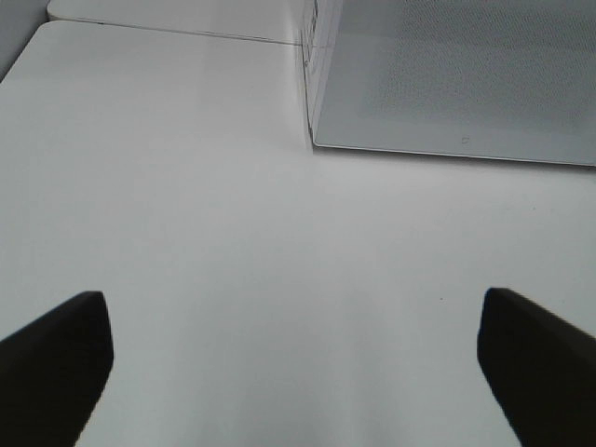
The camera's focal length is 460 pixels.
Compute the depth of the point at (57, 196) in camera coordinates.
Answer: 45.0 cm from the camera.
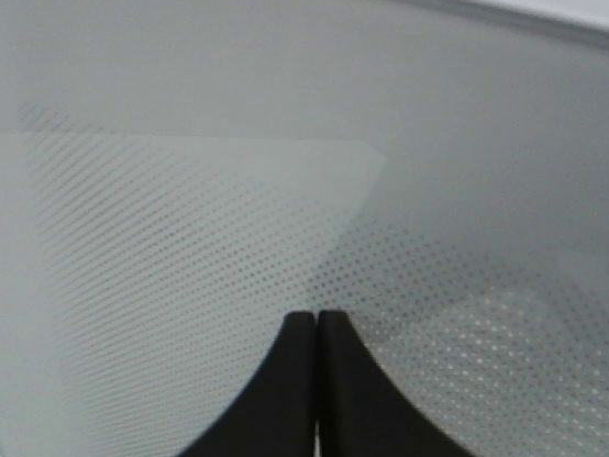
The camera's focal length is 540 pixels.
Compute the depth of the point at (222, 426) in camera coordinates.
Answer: 7.6 cm from the camera.
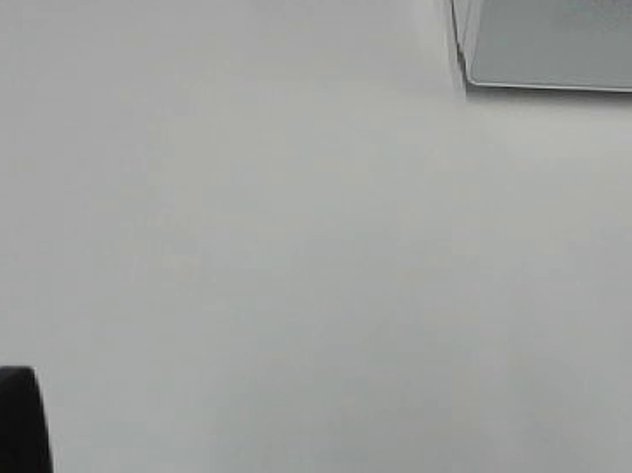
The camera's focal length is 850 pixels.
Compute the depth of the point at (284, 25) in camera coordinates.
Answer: 56.6 cm from the camera.
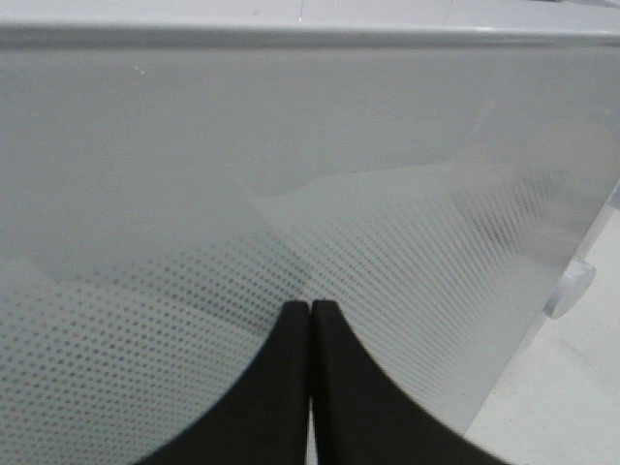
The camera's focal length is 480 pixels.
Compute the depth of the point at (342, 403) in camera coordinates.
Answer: 7.4 cm from the camera.
